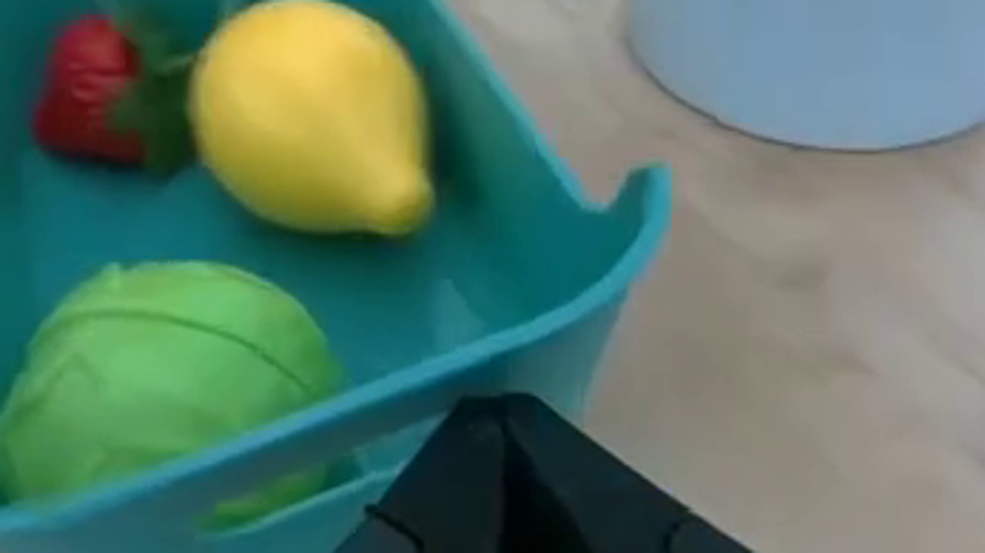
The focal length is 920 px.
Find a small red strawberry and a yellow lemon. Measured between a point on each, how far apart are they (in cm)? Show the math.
Small red strawberry: pixel (109, 118), depth ≈ 19.8 cm
Yellow lemon: pixel (306, 89), depth ≈ 16.4 cm
Offset across the image ≈ 4.6 cm
Depth offset = 19.8 - 16.4 = 3.4 cm
Distance = sqrt(offset across the image^2 + depth offset^2) = sqrt(4.6^2 + 3.4^2) = 5.7 cm
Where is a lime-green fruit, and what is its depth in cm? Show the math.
Pixel: (180, 352)
Edge pixels: (0, 414), (300, 307)
Apparent size = sqrt((300 - 0)^2 + (414 - 307)^2) = 319 px
True size ≈ 4.6 cm
Depth = focal length * true size / apparent size = 920 * 4.6 / 319 = 13.3 cm
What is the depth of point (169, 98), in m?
0.199
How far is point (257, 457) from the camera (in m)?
0.098
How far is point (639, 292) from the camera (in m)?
0.183
